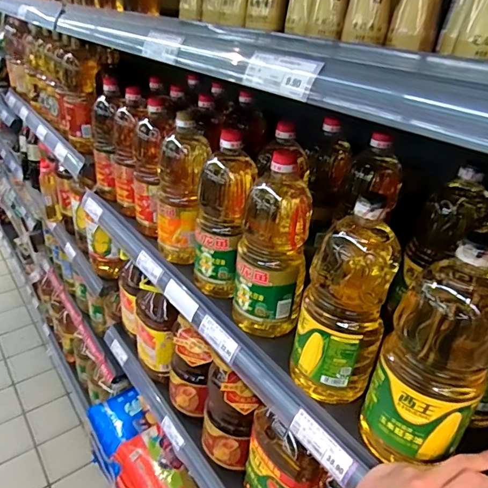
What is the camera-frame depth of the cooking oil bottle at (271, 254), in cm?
65.5
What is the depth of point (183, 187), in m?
0.760
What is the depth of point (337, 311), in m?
0.498
